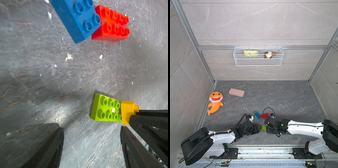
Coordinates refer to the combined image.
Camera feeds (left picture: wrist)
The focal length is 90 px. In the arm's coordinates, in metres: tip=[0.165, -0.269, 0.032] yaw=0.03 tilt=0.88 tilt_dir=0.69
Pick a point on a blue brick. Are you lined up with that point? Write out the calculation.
Blue brick: at (78, 19)
Going straight down, the gripper lands at: (78, 126)
Gap right in the picture ≈ -0.015 m
Gap up in the picture ≈ 0.104 m
Picture right, in the arm's axes = (cos(yaw), sin(yaw)) = (cos(0.03), sin(0.03)) = (1.000, 0.030)
Picture up, in the arm's axes = (-sin(yaw), cos(yaw)) = (-0.030, 1.000)
Move = gap right × picture right + gap up × picture up = -0.015 × (1.000, 0.030) + 0.104 × (-0.030, 1.000) = (-0.018, 0.104) m
Target = tip + move = (0.165, -0.269) + (-0.018, 0.104) = (0.147, -0.165) m
Distance to move = √((-0.018)² + 0.104²) = 0.106 m
Lined up (within 0.02 m)? 0.106 ≥ 0.02, so no
